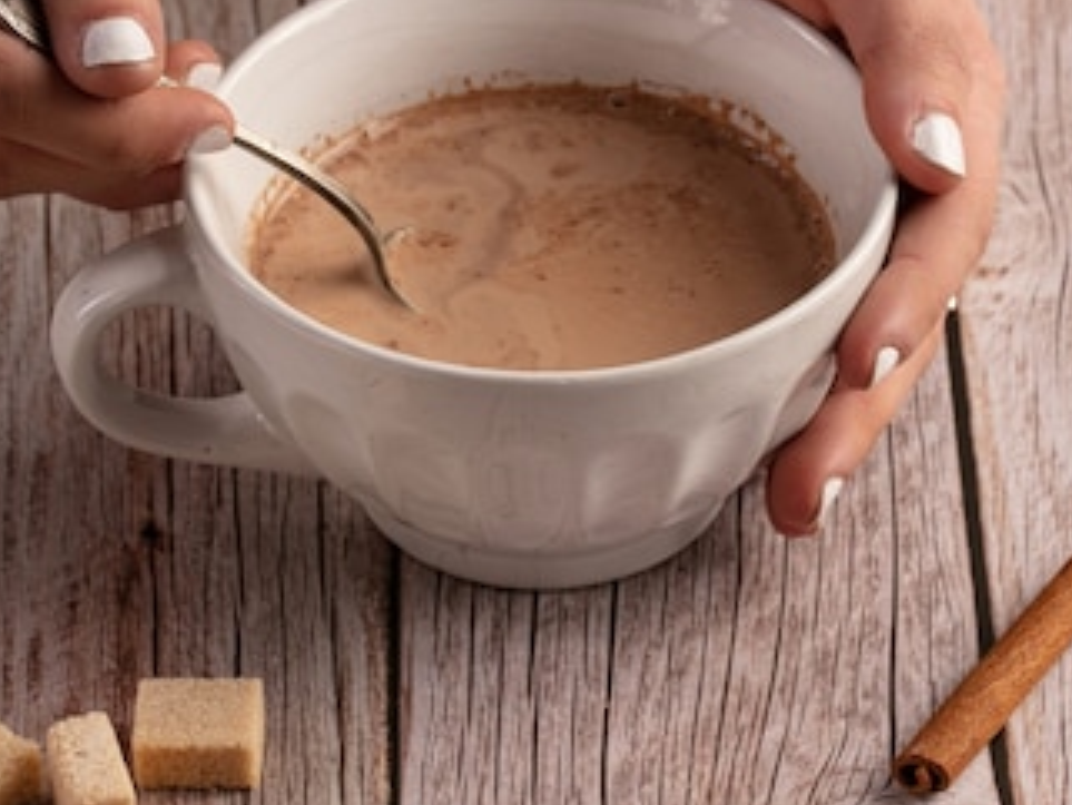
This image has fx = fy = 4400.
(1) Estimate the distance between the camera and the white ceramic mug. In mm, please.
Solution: Looks like 724 millimetres.
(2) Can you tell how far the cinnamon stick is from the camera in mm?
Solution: Approximately 763 millimetres.
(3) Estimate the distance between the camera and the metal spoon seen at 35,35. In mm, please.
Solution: Roughly 730 millimetres from the viewpoint.
